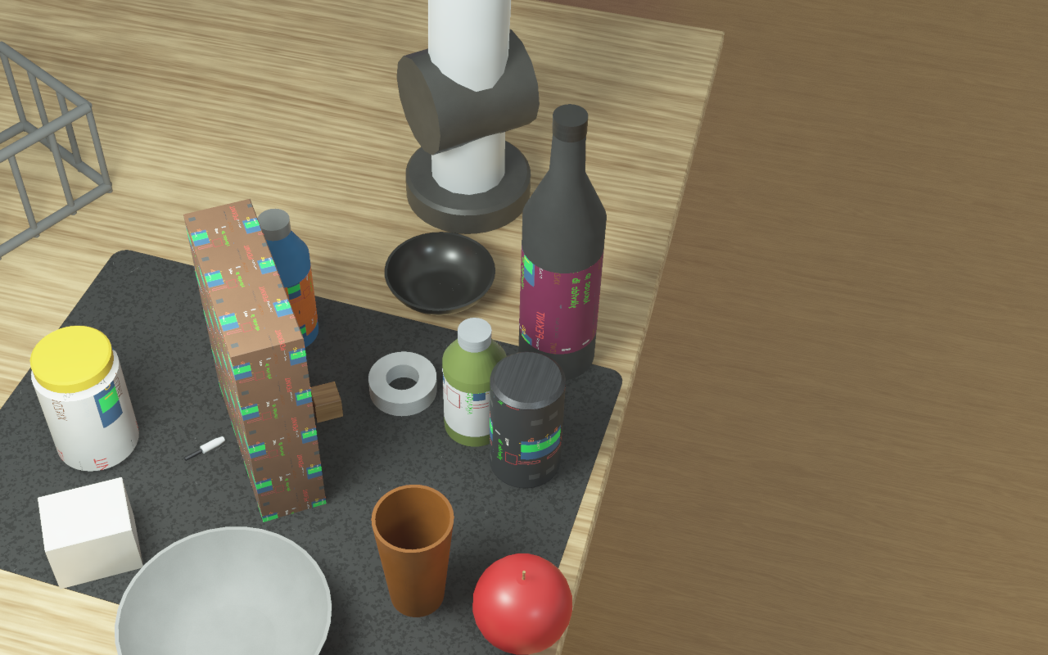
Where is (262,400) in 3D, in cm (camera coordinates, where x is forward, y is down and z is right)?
(115.5, 6.0, -21.3)

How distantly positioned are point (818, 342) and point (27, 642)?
1.468 meters

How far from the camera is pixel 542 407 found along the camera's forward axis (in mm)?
1216

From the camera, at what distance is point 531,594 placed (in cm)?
114.1

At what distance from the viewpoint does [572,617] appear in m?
1.966

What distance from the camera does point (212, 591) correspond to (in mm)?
1212

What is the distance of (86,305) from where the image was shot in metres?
1.445

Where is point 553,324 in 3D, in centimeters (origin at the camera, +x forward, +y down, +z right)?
(133.2, -0.3, 2.7)

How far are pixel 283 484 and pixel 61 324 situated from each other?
343mm

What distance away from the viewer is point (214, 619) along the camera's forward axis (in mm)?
1199

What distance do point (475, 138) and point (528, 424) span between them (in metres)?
0.361

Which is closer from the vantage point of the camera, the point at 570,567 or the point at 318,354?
the point at 570,567

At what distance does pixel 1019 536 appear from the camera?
81.67 inches

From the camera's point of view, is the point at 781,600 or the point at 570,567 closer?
the point at 570,567

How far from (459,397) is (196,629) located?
30.3 cm

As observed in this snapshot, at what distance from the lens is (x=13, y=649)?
1.182 metres

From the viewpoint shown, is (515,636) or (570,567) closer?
(515,636)

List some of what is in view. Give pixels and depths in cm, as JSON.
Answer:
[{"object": "box", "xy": [257, 358], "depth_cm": 111.7}, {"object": "can", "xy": [526, 418], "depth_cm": 122.4}]
